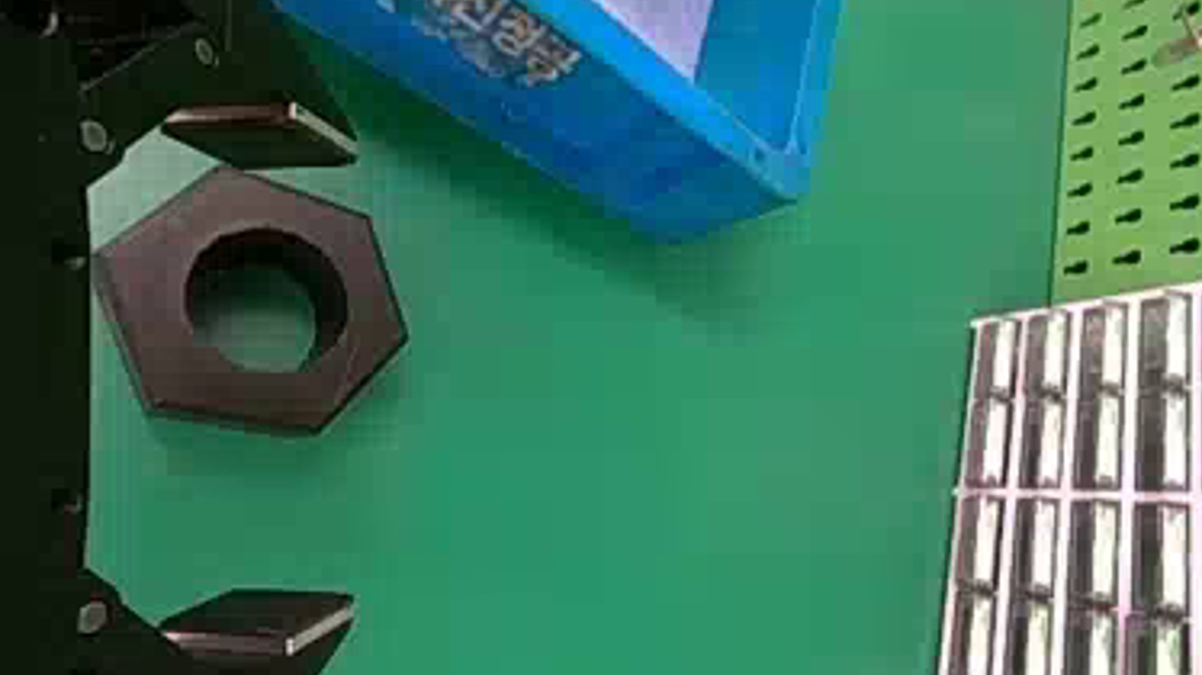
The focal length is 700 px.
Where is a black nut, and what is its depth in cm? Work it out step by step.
Position in the image: (239, 220)
Edge pixels: (203, 178), (302, 433)
Apparent size = √((302 - 203)² + (433 - 178)²) = 274 px
True size ≈ 9.1 cm
Depth = focal length × true size / apparent size = 700 × 9.1 / 274 = 23.2 cm
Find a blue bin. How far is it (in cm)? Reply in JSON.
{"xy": [679, 139], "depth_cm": 31.3}
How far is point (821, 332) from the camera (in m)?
0.507
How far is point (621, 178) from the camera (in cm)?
35.0
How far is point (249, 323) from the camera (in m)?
0.278
